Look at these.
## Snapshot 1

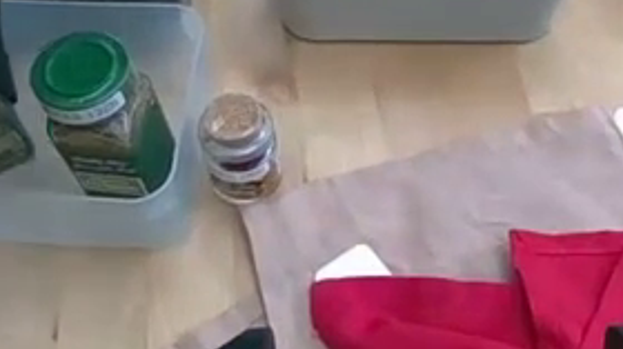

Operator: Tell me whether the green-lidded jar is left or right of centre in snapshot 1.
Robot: Left
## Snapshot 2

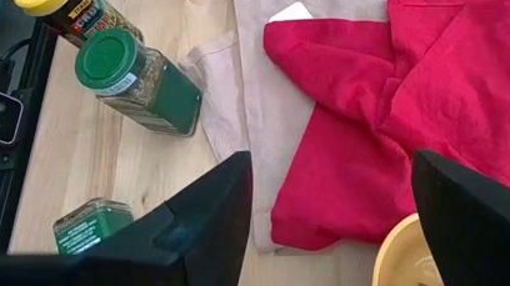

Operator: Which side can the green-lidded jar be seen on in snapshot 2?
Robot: Left
